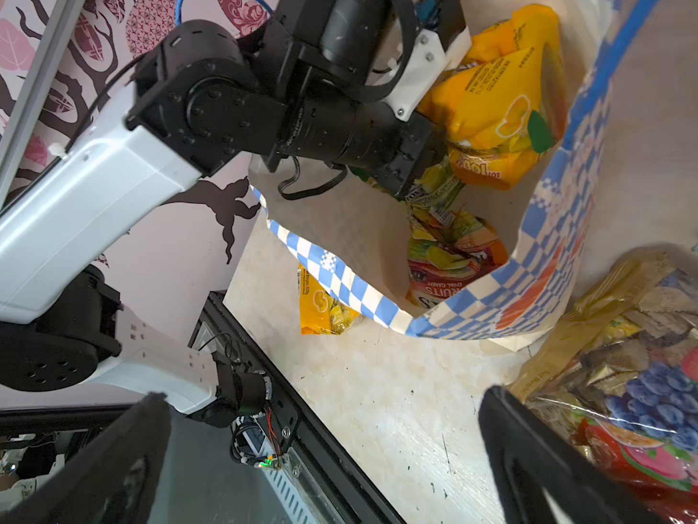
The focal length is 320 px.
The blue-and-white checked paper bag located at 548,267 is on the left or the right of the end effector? right
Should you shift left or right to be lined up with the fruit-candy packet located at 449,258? right
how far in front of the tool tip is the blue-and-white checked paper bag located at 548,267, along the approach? 8.5 centimetres
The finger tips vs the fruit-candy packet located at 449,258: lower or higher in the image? lower
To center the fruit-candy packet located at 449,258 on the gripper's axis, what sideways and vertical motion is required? 14.2 centimetres to the right; 11.1 centimetres down
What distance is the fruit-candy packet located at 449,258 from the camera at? 37.5 centimetres
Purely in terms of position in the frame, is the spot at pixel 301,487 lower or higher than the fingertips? lower
